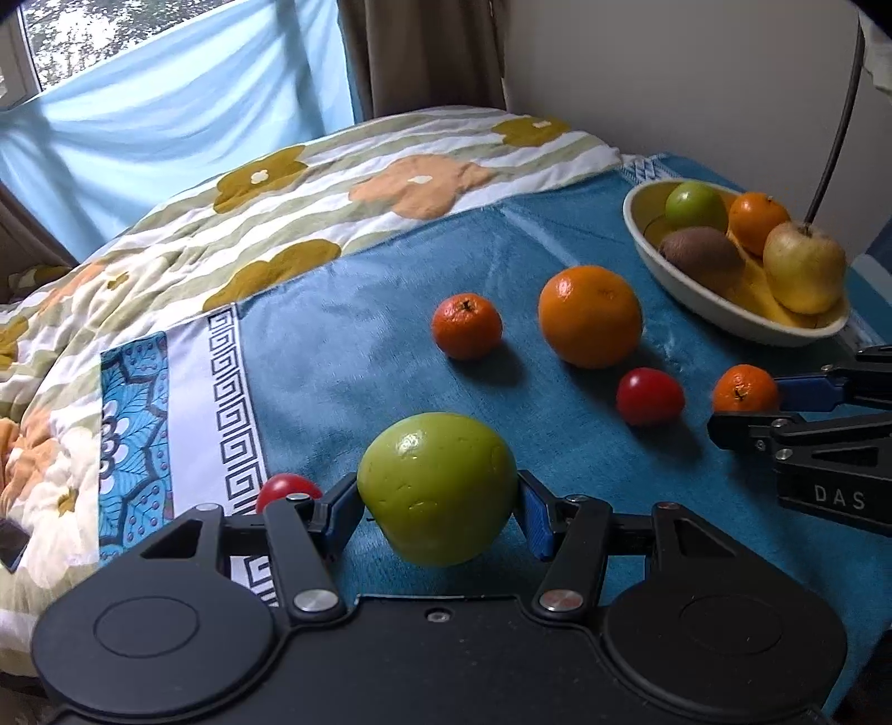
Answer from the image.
Input: From this photo, how wide is the large green apple at (438, 479)?
Output: Approximately 4.8 cm
Input: As seen in the photo, which lies farther from the camera: the large green apple at (438, 479) or the cherry tomato at (648, 396)?
Output: The cherry tomato
Input: From this vantage point, how far off is the small green apple at (692, 204)?
Output: Approximately 24.7 cm
